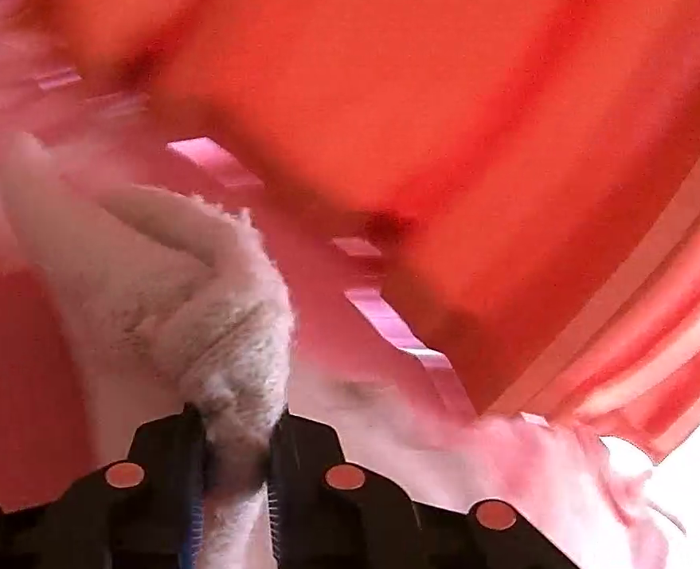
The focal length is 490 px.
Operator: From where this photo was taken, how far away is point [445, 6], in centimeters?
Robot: 41.0
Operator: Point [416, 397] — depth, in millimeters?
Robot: 522
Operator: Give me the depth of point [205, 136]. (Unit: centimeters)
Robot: 52.4
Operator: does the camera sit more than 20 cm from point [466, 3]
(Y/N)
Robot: Y
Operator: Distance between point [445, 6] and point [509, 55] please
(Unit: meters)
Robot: 0.083
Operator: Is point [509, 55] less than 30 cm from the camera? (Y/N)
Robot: N
